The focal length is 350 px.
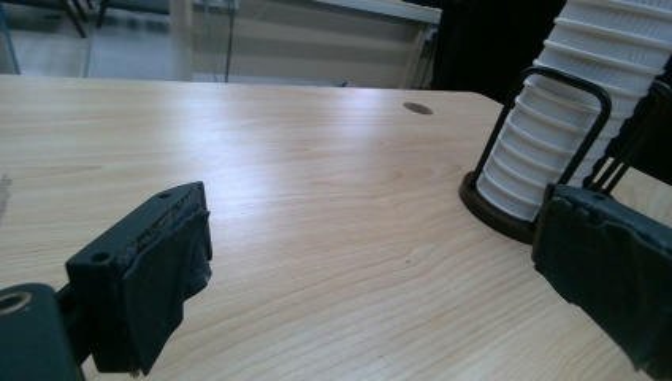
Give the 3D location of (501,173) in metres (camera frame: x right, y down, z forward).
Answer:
(0.142, -0.015, 0.295)

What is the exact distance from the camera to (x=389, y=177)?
33.4 centimetres

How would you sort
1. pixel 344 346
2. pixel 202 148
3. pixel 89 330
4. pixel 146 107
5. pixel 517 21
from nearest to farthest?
pixel 89 330
pixel 344 346
pixel 202 148
pixel 146 107
pixel 517 21

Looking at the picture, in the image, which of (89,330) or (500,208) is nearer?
(89,330)

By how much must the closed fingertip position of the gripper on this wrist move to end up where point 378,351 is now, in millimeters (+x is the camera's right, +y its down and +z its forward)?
(12, 75, 62)

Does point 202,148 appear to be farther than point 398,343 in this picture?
Yes

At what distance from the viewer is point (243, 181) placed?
0.909 ft

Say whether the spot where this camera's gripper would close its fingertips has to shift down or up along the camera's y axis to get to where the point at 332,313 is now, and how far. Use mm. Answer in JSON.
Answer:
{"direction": "down", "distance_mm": 60}

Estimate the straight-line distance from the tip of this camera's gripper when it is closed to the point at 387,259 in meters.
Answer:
0.131

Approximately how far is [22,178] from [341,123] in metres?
0.303

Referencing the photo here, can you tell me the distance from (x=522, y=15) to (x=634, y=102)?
1352 millimetres

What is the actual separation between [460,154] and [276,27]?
1.338 metres

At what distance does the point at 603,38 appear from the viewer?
224 millimetres

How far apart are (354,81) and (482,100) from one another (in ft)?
4.146

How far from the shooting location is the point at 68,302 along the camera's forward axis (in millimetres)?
60

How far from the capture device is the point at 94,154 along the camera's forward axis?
0.873ft

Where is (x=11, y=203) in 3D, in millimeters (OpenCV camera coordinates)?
(-197, 8, 208)

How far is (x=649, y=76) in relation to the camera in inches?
9.12

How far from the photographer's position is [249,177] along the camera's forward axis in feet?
0.933

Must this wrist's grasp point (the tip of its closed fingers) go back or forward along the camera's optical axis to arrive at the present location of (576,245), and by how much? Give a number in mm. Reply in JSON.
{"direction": "back", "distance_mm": 35}

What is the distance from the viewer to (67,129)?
0.288 m

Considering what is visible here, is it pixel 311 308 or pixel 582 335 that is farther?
pixel 582 335

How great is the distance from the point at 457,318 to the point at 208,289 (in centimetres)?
14.4

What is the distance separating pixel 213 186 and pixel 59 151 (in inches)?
4.70

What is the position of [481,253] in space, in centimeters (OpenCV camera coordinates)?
(11.1, 4.8, 26.3)

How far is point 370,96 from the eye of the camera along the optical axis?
0.547 metres

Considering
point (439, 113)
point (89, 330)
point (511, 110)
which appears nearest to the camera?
point (89, 330)
